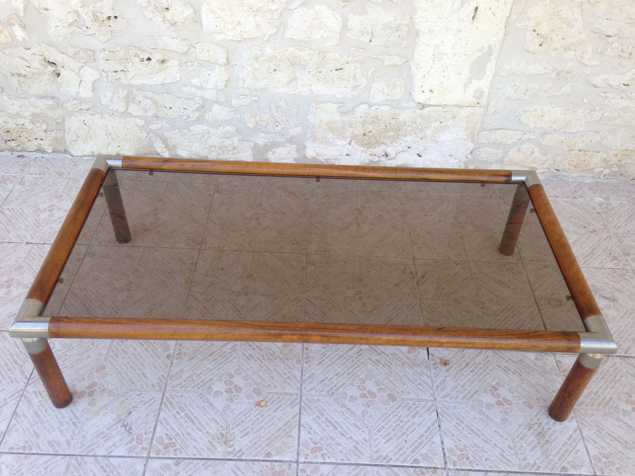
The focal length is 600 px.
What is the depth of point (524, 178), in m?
1.753
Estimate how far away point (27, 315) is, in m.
1.295
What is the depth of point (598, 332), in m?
1.321
